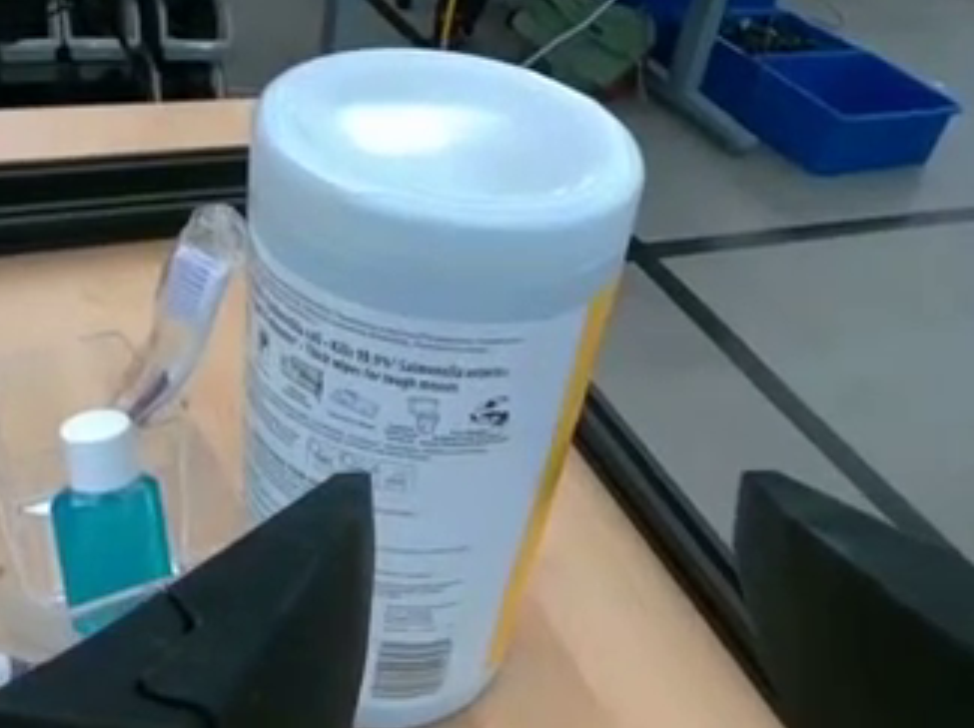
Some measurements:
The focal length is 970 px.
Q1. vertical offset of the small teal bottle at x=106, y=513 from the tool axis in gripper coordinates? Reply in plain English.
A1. You'd move 4.3in down.

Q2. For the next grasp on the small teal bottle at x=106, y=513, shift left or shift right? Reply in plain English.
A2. That's left.

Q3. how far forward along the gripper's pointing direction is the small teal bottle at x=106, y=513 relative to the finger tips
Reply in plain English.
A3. Approximately 7.1in.

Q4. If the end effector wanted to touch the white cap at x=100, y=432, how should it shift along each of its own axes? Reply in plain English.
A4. You'd move 5.0in left, 3.1in down and 7.2in forward.

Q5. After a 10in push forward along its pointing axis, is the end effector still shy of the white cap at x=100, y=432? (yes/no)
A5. No

